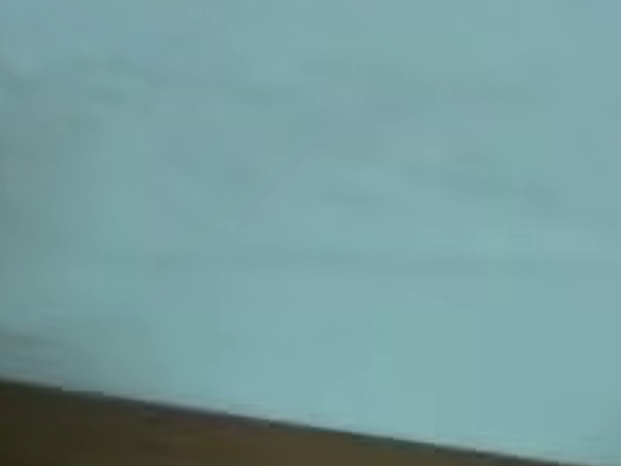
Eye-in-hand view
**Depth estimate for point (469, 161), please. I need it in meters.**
0.225 m

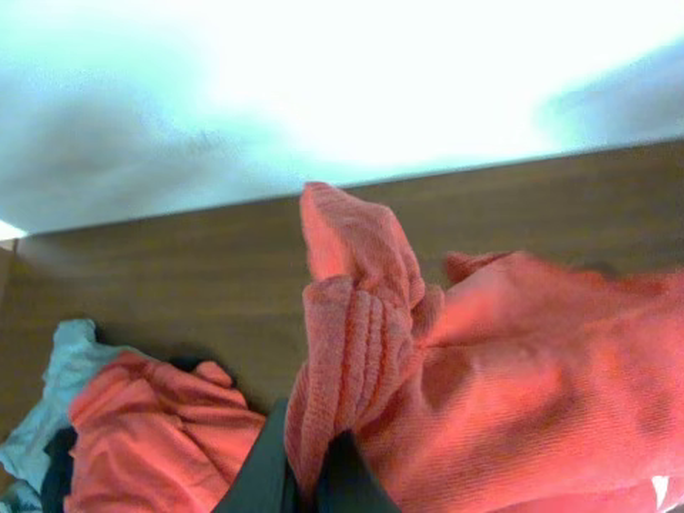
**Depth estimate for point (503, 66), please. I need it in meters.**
0.379 m

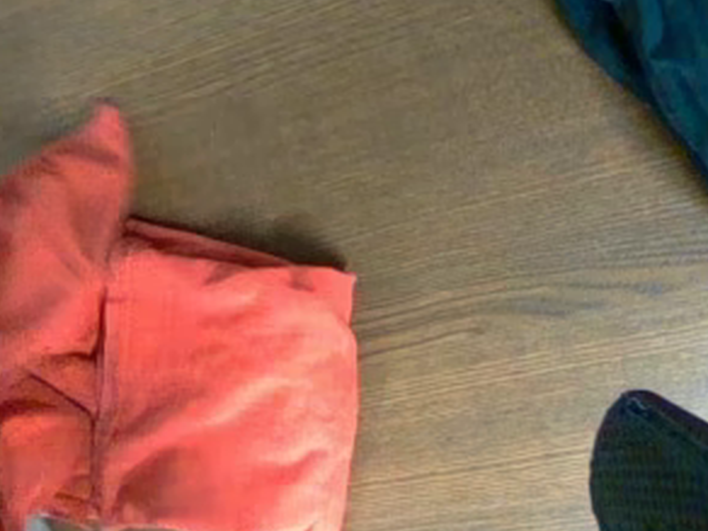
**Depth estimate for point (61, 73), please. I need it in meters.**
0.491 m

